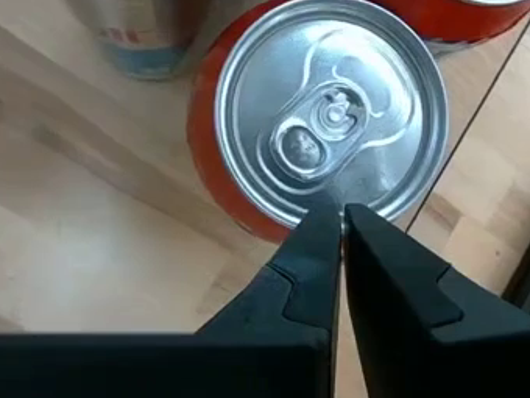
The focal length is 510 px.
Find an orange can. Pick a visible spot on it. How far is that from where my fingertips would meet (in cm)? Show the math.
Where the fingertips would meet: pixel (351, 232), depth ≈ 10.9 cm
Orange can: pixel (332, 131), depth ≈ 11.7 cm
Forward = object depth − fingertip depth = 11.7 − 10.9 = 0.8 cm
Right of the fingertips ≈ -0.4 cm
Down from the fingertips ≈ -2.2 cm
Total distance = √(forward² + right² + down²) = √(0.8² + (-0.4)² + (-2.2)²) = 2.4 cm
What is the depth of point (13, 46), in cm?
25.6
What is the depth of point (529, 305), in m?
0.289
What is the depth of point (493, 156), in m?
0.308
